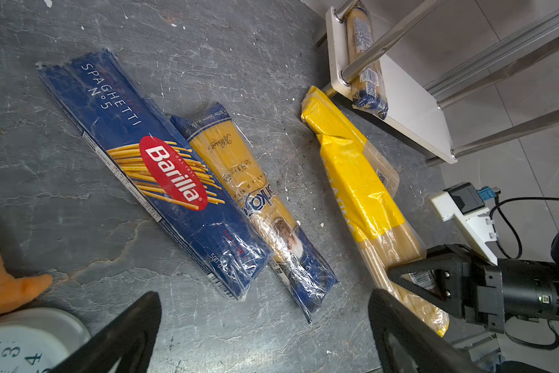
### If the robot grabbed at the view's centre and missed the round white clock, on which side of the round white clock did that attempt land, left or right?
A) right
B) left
A)

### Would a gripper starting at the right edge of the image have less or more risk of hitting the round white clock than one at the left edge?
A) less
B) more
A)

